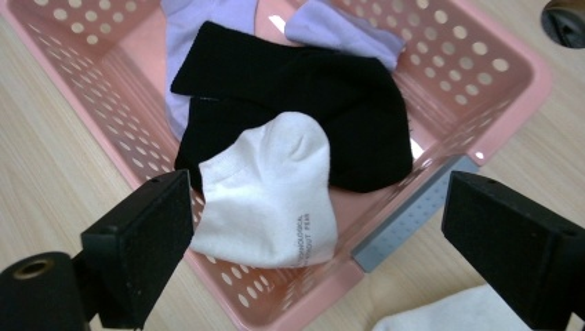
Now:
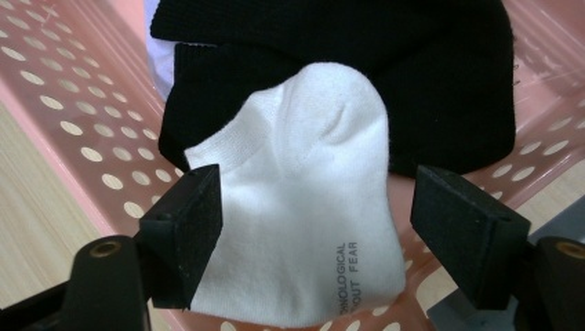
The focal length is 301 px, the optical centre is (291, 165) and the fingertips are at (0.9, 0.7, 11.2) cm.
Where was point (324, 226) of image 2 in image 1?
[290, 207]
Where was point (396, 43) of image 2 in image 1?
[337, 103]
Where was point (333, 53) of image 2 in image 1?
[297, 107]
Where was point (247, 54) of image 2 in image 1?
[241, 106]
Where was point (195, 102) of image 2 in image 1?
[204, 135]
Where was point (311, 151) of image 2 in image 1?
[282, 164]
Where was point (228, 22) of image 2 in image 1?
[228, 85]
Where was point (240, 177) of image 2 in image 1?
[236, 180]
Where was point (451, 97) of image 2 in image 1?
[372, 137]
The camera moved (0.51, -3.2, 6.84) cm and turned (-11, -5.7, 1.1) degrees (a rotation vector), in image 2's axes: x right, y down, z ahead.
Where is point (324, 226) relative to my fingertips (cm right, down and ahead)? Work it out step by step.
Match in image 1: (290, 207)
Lens distortion: small
With the camera's turn undone = (290, 207) rotated by (11, 5.7, -1.1) degrees = (320, 149)
Shift in y = 149 - 226 = -77 px
Pixels from centre = 149 - 165 = -16 px
Depth = (focal length * move down - pixels from centre * move ahead) / shift = (301 * (-3.2) - (-16) * 6.84) / (-77) = (-963.2 - (-109.44)) / (-77) = -853.76 / (-77) = 11.1 cm
Right of the camera = (x - centre x) * depth / focal length = (324 - 291) * 11.1 / 301 = 1.2 cm
Down from the camera = (y - centre y) * depth / focal length = (226 - 165) * 11.1 / 301 = 2.2 cm
Offset = (right, down, depth) - fingertips = (1.2, 2.2, 11.1) - (0.9, 0.7, 11.2) = (0.3, 1.5, -0.1) cm
Would the fingertips close on that exact spot? maybe
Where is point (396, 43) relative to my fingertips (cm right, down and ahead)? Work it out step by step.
Match in image 1: (337, 103)
Lens distortion: small
With the camera's turn undone = (337, 103) rotated by (11, 5.7, -1.1) degrees = (370, 36)
Shift in x = 370 - 396 = -26 px
Pixels from centre = 370 - 291 = 79 px
Depth = (focal length * move right - pixels from centre * move ahead) / shift = (301 * 0.51 - 79 * 6.84) / (-26) = (153.51 - 540.36) / (-26) = -386.85 / (-26) = 14.9 cm
Right of the camera = (x - centre x) * depth / focal length = (396 - 291) * 14.9 / 301 = 5.2 cm
Down from the camera = (y - centre y) * depth / focal length = (43 - 165) * 14.9 / 301 = -6.0 cm
Offset = (right, down, depth) - fingertips = (5.2, -6.0, 14.9) - (0.9, 0.7, 11.2) = (4.3, -6.7, 3.7) cm
Would the fingertips close on that exact spot? no
